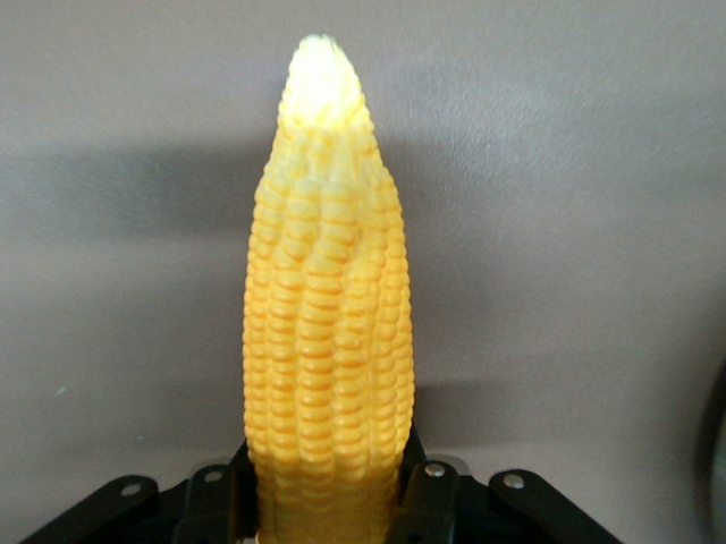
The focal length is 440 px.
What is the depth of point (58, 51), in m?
0.133
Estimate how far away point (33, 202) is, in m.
0.144
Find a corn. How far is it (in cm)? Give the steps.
Location: (326, 339)
Endpoints: (245, 293), (409, 288)
Span in pixels = sqrt((409 - 245)^2 + (293 - 288)^2) = 164 px
True span ≈ 4.3 cm
Depth = focal length * true span / span in pixels = 440 * 4.3 / 164 = 11.5 cm
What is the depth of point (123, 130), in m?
0.138
